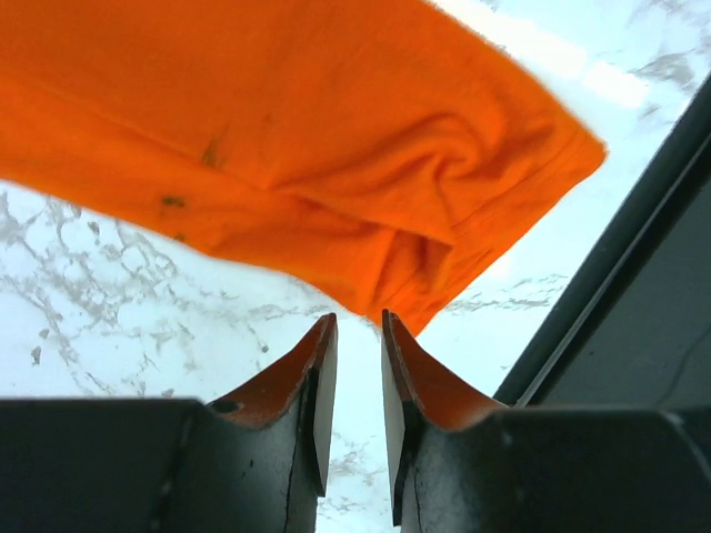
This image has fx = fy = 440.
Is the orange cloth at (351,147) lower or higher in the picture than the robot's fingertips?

higher

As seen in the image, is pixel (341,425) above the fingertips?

no

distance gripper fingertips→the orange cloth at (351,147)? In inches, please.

4.6

